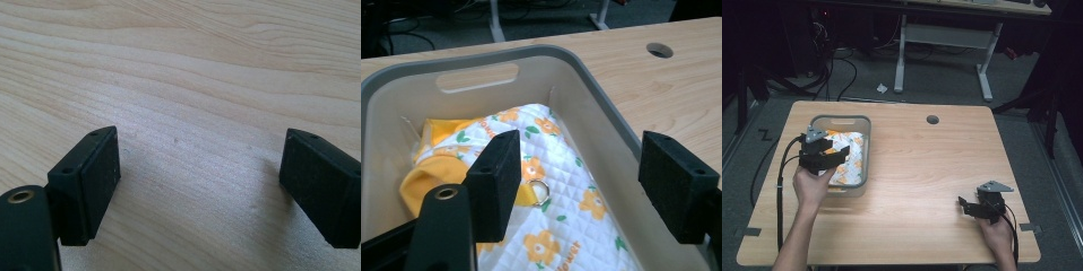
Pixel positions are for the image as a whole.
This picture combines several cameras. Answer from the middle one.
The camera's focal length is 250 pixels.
Prompt: How far does the camera sit from pixel (419, 48) in cm? Number only.
Response: 148.3

Prompt: What's the distance to the grey bin located at (488, 58) from the camera position in cm? Number only.
Response: 24.0

Prompt: When you look at this photo, can you tell me which of the two, pixel (396, 195) or pixel (675, 93), is positioned farther away from the camera that took it?
Response: pixel (675, 93)

Prompt: What is the depth value of pixel (579, 150) in cm? Number only.
Response: 27.7

Prompt: How much distance separates the camera from pixel (538, 137) in cm? Number only.
Response: 23.9

